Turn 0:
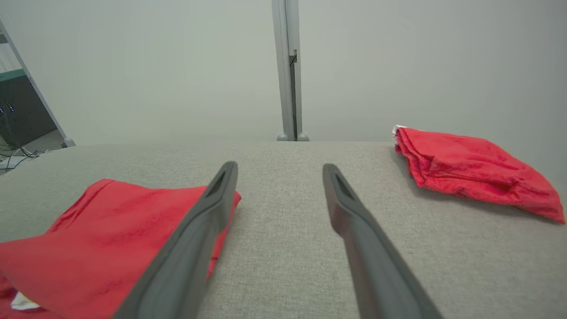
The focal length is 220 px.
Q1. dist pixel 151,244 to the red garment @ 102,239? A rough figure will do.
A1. 5 cm

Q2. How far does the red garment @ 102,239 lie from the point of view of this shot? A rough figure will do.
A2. 20 cm

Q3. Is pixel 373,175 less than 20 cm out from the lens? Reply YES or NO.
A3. NO

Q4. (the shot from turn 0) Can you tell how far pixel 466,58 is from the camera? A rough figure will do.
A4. 55 cm

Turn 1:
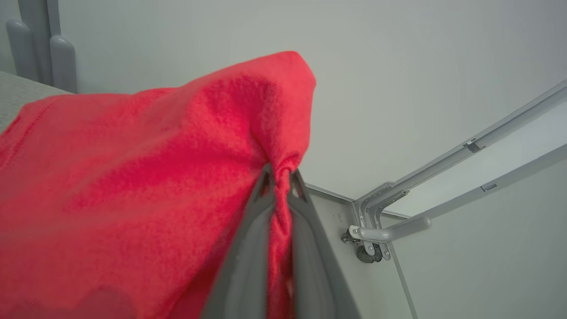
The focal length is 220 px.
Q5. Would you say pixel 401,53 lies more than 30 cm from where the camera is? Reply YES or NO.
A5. YES

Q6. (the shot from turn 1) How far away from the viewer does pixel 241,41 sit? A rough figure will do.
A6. 43 cm

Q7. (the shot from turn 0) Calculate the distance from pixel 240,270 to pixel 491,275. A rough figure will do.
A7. 23 cm

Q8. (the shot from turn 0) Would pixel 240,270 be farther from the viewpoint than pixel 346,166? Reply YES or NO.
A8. NO

